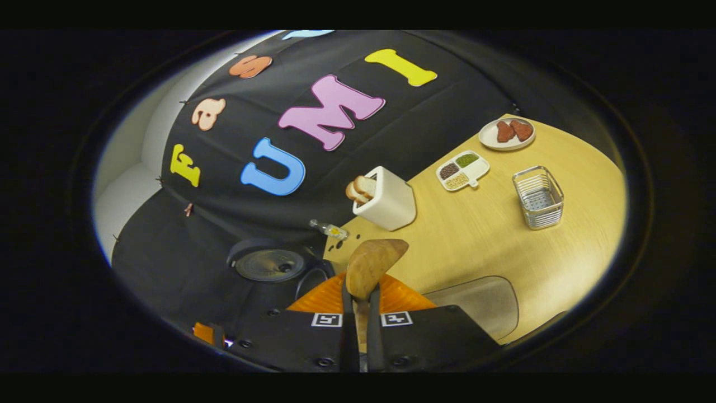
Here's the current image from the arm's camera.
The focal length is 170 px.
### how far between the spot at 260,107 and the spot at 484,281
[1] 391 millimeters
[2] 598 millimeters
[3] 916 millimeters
3

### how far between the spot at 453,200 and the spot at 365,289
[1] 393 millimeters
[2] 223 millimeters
1

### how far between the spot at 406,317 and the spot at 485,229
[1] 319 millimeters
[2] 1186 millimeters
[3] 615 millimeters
1

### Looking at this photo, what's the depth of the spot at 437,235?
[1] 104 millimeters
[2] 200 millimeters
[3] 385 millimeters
3

